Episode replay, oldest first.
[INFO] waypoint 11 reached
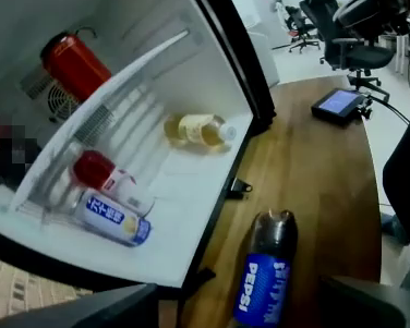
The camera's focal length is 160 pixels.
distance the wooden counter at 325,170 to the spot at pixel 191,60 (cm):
34.2
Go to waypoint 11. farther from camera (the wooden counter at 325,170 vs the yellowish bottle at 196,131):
yellowish bottle
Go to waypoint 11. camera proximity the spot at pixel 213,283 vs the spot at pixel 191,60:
spot at pixel 213,283
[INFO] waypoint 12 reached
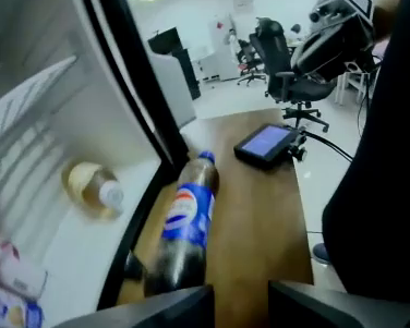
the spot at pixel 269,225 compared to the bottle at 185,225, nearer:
bottle at 185,225
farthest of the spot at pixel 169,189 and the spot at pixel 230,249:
spot at pixel 169,189
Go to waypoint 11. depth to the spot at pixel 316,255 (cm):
16.3
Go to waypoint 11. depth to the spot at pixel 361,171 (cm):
20.2
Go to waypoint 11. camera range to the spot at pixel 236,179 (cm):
30.8
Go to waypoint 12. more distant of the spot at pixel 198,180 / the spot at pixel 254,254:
spot at pixel 198,180
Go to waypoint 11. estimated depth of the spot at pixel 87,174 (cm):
24.9
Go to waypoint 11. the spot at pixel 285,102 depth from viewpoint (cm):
43.4
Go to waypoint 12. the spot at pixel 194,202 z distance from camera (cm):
19.1
